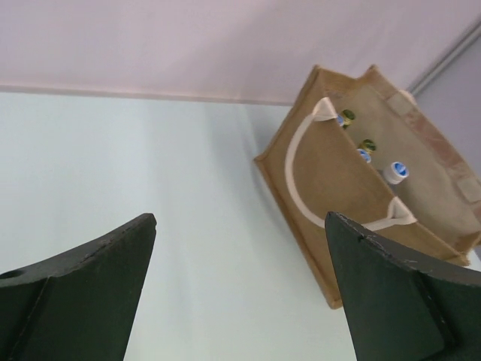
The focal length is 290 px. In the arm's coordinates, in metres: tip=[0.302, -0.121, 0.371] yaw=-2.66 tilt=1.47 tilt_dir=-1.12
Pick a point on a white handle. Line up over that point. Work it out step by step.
White handle: pixel (400, 214)
Spot straight below the gripper: (173, 321)
Gap right in the image ≈ 0.237 m
Gap up in the image ≈ 0.094 m
Image right, in the arm's axes = (cos(yaw), sin(yaw)) = (cos(-2.66), sin(-2.66)) = (-0.886, -0.463)
Image up, in the arm's axes = (-sin(yaw), cos(yaw)) = (0.463, -0.886)
Move = gap right × image right + gap up × image up = 0.237 × (-0.886, -0.463) + 0.094 × (0.463, -0.886) = (-0.166, -0.193) m
Goal = tip + move = (0.302, -0.121) + (-0.166, -0.193) = (0.136, -0.314) m
Length of the move = √((-0.166)² + (-0.193)²) = 0.255 m
Lined up to begin with (within 0.02 m)? 0.255 ≥ 0.02, so no
